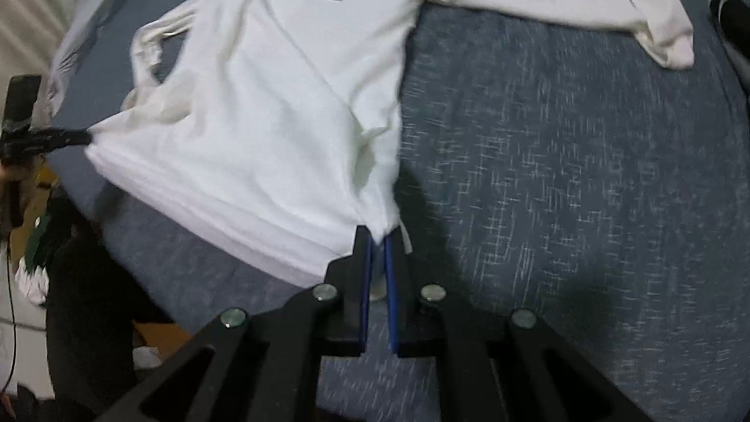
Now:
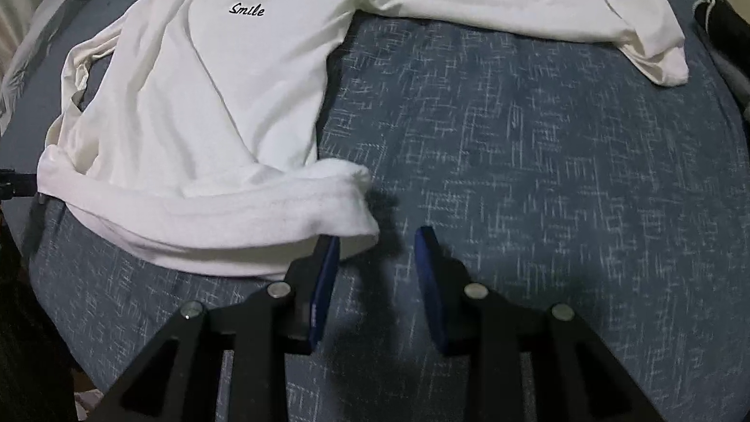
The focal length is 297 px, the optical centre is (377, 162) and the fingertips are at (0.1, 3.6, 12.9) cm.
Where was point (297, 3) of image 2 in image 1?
out of view
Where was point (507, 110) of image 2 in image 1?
[538, 81]
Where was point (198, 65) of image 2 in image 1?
[288, 41]
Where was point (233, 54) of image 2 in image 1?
[320, 32]
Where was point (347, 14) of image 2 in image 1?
[416, 3]
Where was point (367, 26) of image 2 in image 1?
[431, 12]
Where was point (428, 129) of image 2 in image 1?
[480, 93]
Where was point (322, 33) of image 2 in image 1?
[397, 18]
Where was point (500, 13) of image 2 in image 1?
[536, 5]
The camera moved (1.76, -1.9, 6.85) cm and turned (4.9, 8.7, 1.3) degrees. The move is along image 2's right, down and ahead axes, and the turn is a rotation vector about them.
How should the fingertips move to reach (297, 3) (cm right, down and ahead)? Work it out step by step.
Same point in image 1: out of view, so can't triangulate
Depth ≈ 24.4 cm
Right of the camera ≈ -7.6 cm
Down from the camera ≈ -15.0 cm
From the fingertips = (right, down, depth) - fingertips = (-7.6, -15.0, 24.4) - (0.1, 3.6, 12.9) = (-7.7, -18.6, 11.5) cm
Between the fingers? no
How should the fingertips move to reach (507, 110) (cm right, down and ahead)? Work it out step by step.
Same point in image 1: (538, 81)
Lens distortion: too large to triangulate
Depth ≈ 17.7 cm
Right of the camera ≈ 8.4 cm
Down from the camera ≈ -3.3 cm
From the fingertips = (right, down, depth) - fingertips = (8.4, -3.3, 17.7) - (0.1, 3.6, 12.9) = (8.3, -6.9, 4.8) cm
Between the fingers? no
